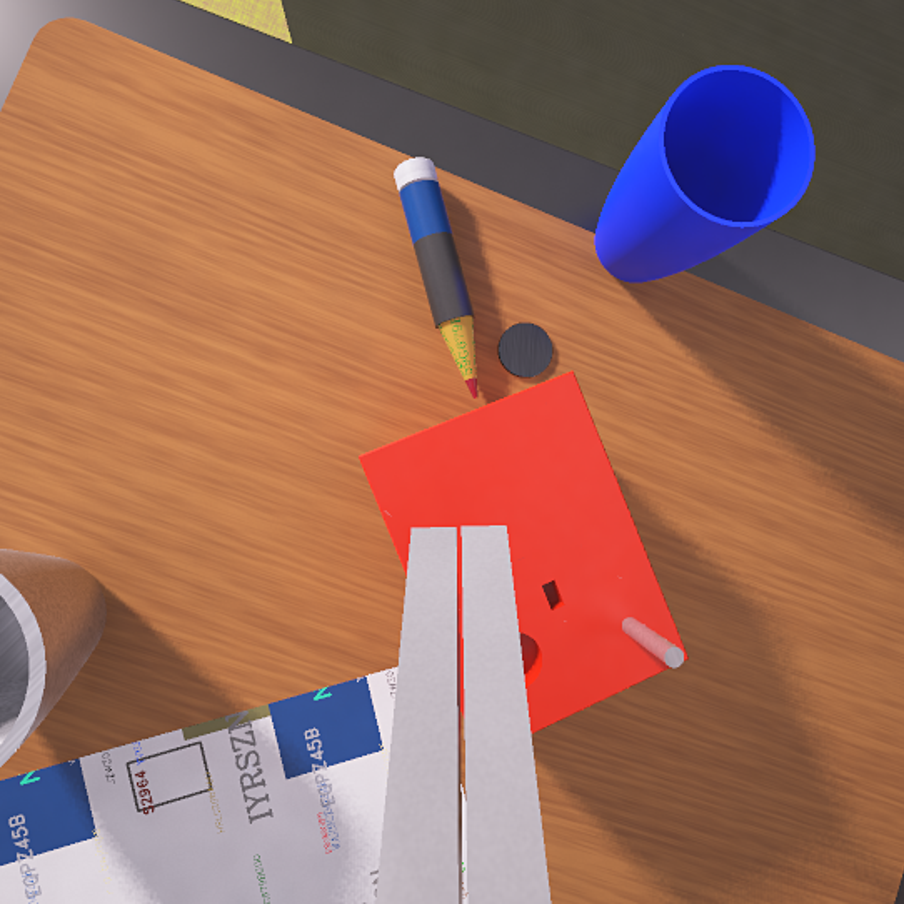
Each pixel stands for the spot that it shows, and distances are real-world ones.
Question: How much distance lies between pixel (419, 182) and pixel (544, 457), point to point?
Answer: 11.8 cm

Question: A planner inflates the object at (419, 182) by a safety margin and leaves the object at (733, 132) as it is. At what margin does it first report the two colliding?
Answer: 5.5 cm

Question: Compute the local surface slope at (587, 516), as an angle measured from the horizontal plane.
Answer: 0 degrees

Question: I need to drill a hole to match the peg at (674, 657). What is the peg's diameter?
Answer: 0.5 cm

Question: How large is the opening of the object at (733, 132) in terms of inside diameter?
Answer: 4.5 cm

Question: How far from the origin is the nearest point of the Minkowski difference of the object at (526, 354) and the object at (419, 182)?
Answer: 1.1 cm

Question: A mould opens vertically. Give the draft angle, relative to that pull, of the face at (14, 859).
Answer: 90 degrees

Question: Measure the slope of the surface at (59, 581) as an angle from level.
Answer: 78 degrees

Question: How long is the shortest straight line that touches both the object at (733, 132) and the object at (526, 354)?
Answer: 3.6 cm

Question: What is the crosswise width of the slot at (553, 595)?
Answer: 0.4 cm

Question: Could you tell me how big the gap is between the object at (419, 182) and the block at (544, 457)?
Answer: 0.6 cm

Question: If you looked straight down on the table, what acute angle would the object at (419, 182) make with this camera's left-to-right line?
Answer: 75 degrees

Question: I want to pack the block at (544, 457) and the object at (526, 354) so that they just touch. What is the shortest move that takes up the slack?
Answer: 0.6 cm

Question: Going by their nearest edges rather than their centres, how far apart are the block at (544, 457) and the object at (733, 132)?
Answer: 5.4 cm

